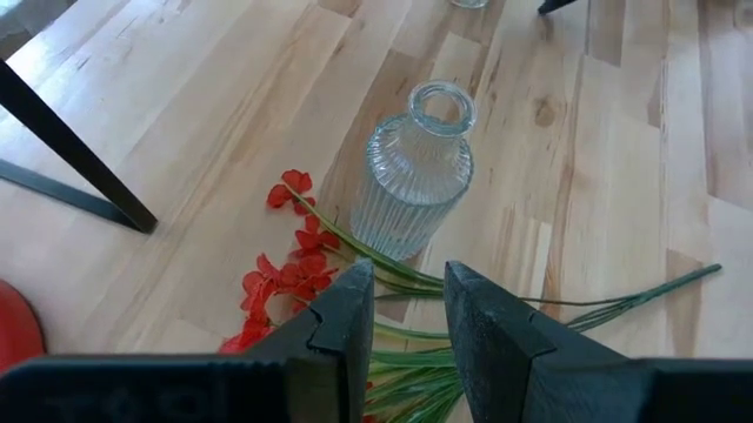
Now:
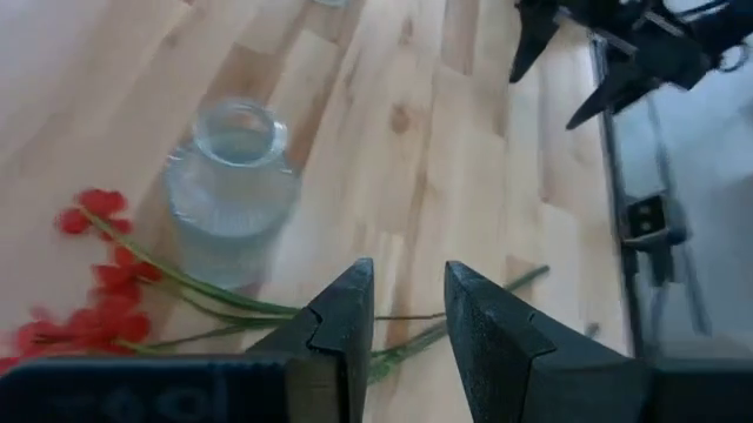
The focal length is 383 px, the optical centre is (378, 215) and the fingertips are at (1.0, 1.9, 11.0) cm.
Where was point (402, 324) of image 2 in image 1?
[555, 308]
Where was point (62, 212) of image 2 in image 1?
[273, 187]
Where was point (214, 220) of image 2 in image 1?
[409, 187]
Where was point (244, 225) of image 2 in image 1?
[433, 192]
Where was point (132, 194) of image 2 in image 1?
[316, 177]
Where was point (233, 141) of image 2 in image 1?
[438, 115]
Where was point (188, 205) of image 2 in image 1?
[390, 171]
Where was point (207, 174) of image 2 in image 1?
[411, 143]
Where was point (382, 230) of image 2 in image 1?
[530, 217]
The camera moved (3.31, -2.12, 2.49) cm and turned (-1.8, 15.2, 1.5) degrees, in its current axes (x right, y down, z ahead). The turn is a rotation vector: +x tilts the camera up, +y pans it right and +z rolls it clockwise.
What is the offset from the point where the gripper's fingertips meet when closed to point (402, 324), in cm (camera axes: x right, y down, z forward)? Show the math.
Match in image 1: (555, 308)
Lens distortion: small
Without the rotation = (555, 308) rotated by (1.8, -15.2, -1.5) degrees = (444, 285)
Disparity in x = 444 - 402 = 42 px
Pixels from centre = 444 - 378 = 66 px
Depth = (focal length * move right - pixels from centre * move ahead) / disparity = (383 * 3.31 - 66 * 2.49) / 42 = (1267.73 - 164.34) / 42 = 1103.39 / 42 = 26.3 cm
Right of the camera = (x - centre x) * depth / focal length = (402 - 378) * 26.3 / 383 = 1.6 cm
Down from the camera = (y - centre y) * depth / focal length = (324 - 215) * 26.3 / 383 = 7.5 cm
Offset = (right, down, depth) - fingertips = (1.6, 7.5, 26.3) - (1.0, 1.9, 11.0) = (0.6, 5.6, 15.3) cm
Would closing now pinch that exact spot? no
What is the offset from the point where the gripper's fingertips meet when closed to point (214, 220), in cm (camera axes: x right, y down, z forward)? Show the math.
Match in image 1: (409, 187)
Lens distortion: small
Without the rotation = (409, 187) rotated by (1.8, -15.2, -1.5) degrees = (306, 175)
Disparity in x = 306 - 214 = 92 px
Pixels from centre = 306 - 378 = -72 px
Depth = (focal length * move right - pixels from centre * move ahead) / disparity = (383 * 3.31 - (-72) * 2.49) / 92 = (1267.73 - (-179.28)) / 92 = 1447.01 / 92 = 15.7 cm
Right of the camera = (x - centre x) * depth / focal length = (214 - 378) * 15.7 / 383 = -6.7 cm
Down from the camera = (y - centre y) * depth / focal length = (220 - 215) * 15.7 / 383 = 0.2 cm
Offset = (right, down, depth) - fingertips = (-6.7, 0.2, 15.7) - (1.0, 1.9, 11.0) = (-7.7, -1.7, 4.7) cm
Would closing now pinch that exact spot? no
